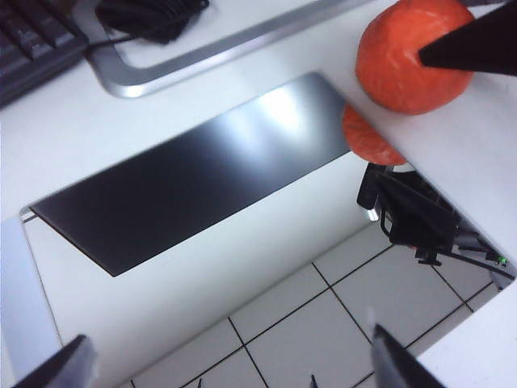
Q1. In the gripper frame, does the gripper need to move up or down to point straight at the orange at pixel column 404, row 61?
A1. up

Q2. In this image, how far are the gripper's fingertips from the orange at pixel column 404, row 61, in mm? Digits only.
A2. 190

